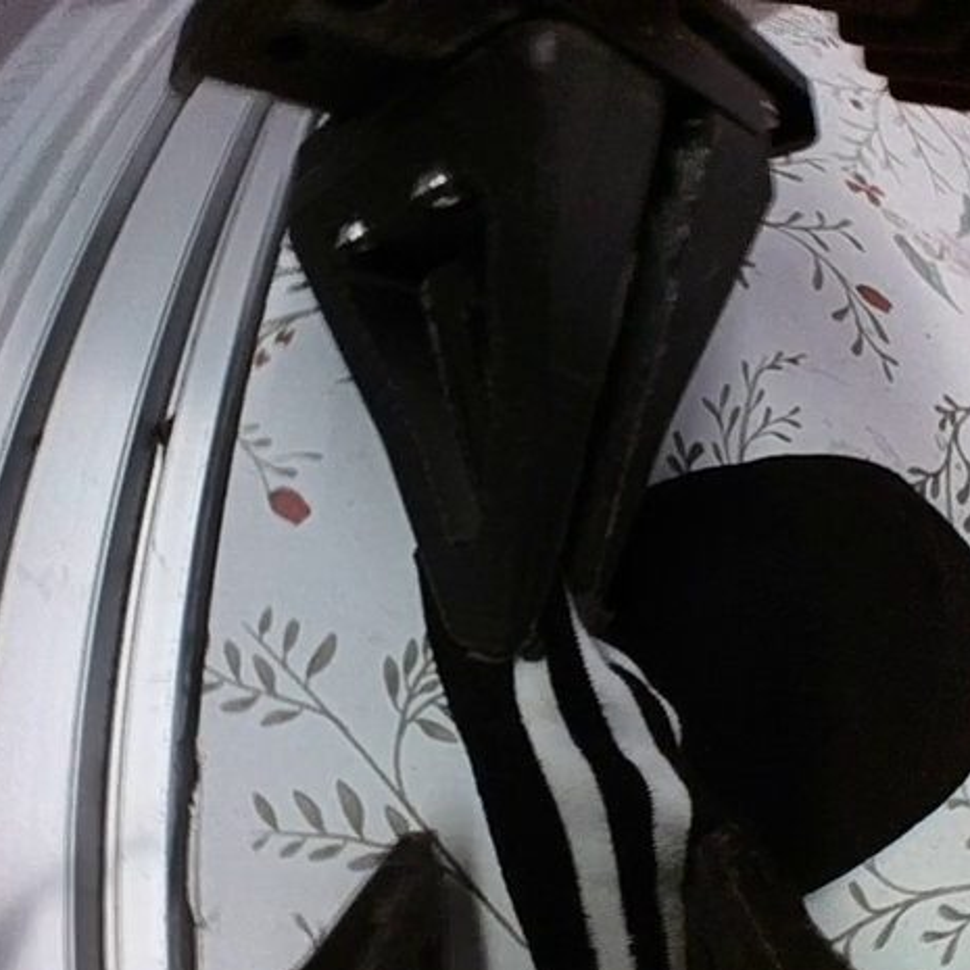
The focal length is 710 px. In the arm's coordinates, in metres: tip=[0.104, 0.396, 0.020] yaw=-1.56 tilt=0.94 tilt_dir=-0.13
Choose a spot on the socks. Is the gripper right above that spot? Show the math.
Socks: at (608, 816)
Spot straight below the gripper: (567, 859)
Gap right in the image ≈ 0.003 m
Gap up in the image ≈ 0.006 m
Image right, in the arm's axes = (cos(yaw), sin(yaw)) = (cos(-1.56), sin(-1.56)) = (0.011, -1.000)
Image up, in the arm's axes = (-sin(yaw), cos(yaw)) = (1.000, 0.011)
Move = gap right × image right + gap up × image up = 0.003 × (0.011, -1.000) + 0.006 × (1.000, 0.011) = (0.006, -0.003) m
Goal = tip + move = (0.104, 0.396) + (0.006, -0.003) = (0.110, 0.393) m
Distance to move = √(0.006² + (-0.003)²) = 0.007 m
Lined up (within 0.02 m)? 0.007 < 0.02, so yes
